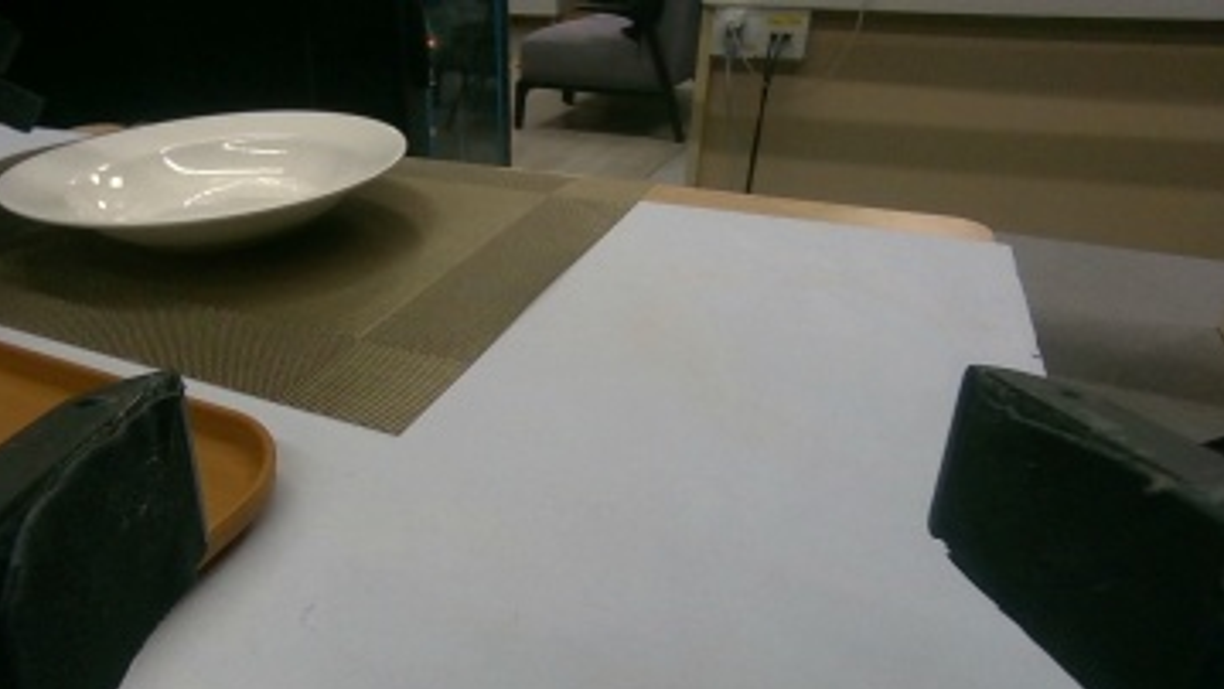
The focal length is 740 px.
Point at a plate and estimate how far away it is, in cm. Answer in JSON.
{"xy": [196, 182], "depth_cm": 45.6}
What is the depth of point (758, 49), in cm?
133.4
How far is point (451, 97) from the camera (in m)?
1.77
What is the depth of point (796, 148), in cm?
138.5
